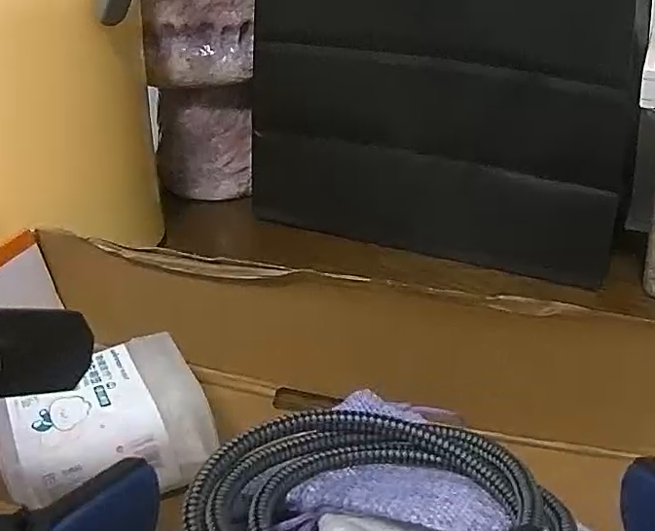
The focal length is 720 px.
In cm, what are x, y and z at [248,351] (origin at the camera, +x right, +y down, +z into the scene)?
(-3.6, 3.9, 33.1)

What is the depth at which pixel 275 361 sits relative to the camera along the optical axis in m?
0.33

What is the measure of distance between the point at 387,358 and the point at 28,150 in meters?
0.25

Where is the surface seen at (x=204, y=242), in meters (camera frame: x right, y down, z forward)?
(-0.085, -0.016, 0.498)

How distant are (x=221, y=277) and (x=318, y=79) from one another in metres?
0.20

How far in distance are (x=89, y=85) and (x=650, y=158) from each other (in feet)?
1.08

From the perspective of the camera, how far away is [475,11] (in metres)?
0.40

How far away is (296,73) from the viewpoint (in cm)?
47.6

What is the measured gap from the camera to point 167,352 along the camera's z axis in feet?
0.95

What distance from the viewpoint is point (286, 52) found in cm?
47.3

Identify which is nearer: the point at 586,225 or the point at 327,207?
the point at 586,225

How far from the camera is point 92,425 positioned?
0.825ft

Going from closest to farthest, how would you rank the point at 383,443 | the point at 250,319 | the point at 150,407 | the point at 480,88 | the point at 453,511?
the point at 453,511
the point at 383,443
the point at 150,407
the point at 250,319
the point at 480,88

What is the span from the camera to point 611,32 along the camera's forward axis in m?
0.36

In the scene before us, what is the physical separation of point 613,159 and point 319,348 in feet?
0.67

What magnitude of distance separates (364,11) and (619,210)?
198 millimetres

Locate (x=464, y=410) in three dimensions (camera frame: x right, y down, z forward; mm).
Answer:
(58, 62, 303)

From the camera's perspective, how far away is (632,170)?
40.3 cm

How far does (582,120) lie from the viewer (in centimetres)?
38.8

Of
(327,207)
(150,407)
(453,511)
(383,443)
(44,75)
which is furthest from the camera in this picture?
(327,207)

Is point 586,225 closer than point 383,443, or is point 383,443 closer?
point 383,443

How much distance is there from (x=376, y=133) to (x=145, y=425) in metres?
0.27
